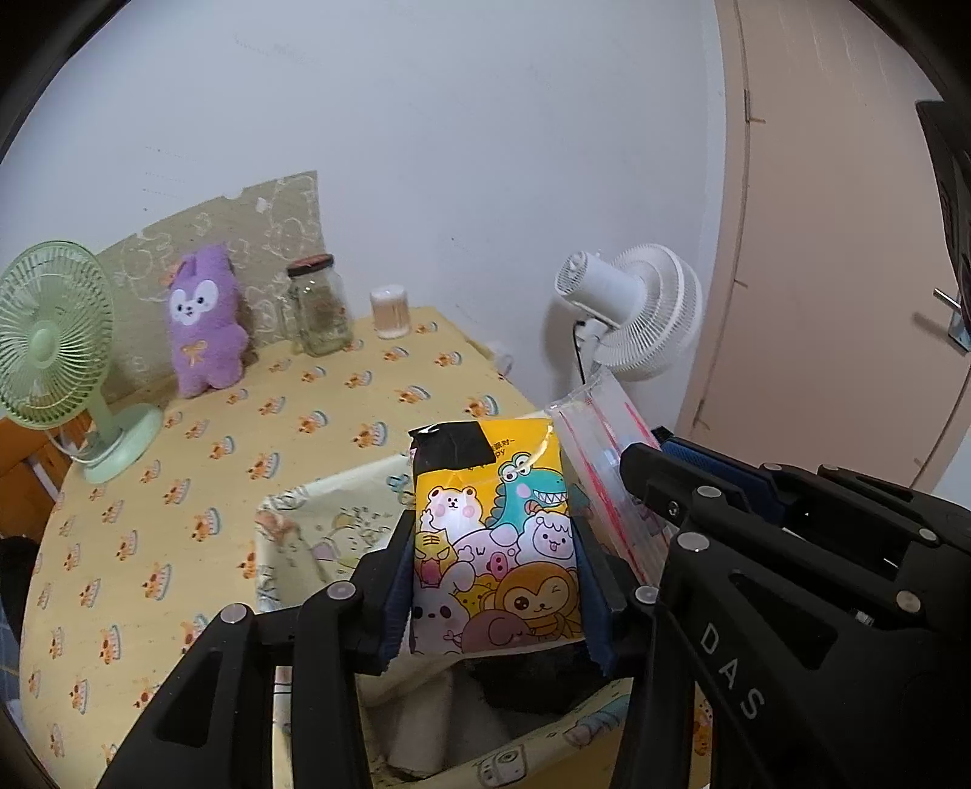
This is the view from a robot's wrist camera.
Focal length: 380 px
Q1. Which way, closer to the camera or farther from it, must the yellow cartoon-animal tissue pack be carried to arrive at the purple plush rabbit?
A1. farther

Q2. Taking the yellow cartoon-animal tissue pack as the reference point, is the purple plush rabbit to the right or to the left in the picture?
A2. left

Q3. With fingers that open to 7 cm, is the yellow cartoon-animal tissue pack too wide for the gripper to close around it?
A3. no

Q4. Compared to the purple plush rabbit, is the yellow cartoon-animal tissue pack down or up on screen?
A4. down

